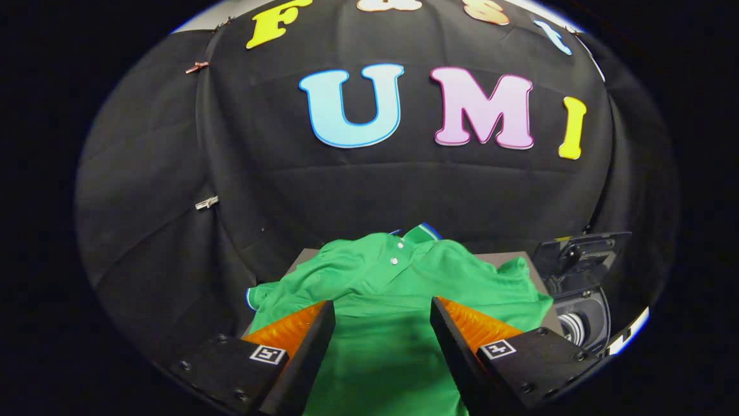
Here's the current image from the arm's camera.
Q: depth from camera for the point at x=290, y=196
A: 75.2 centimetres
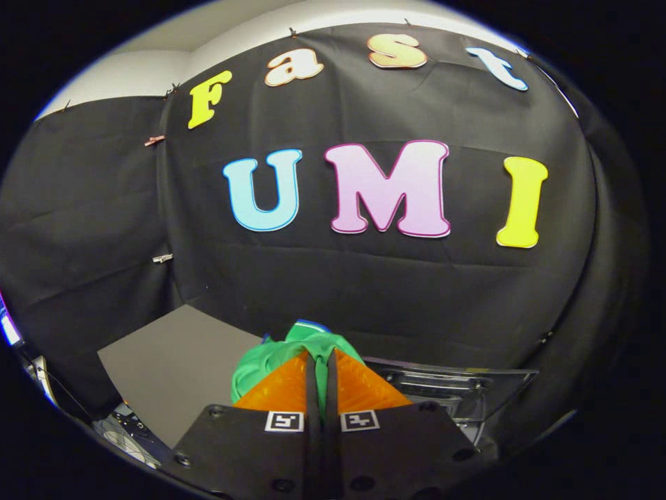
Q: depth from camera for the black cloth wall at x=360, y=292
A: 74.7 centimetres
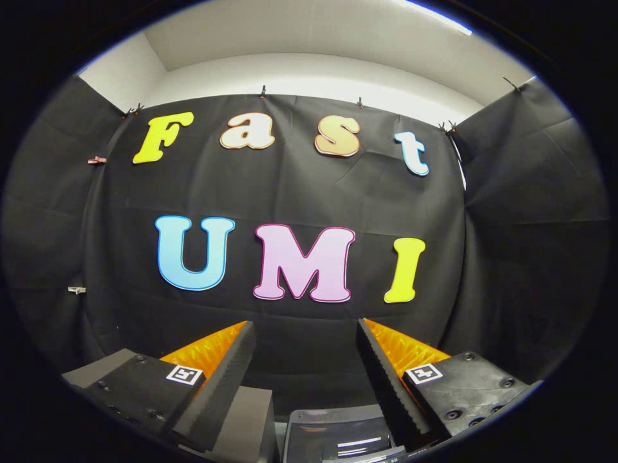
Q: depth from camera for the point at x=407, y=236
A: 50.0 centimetres
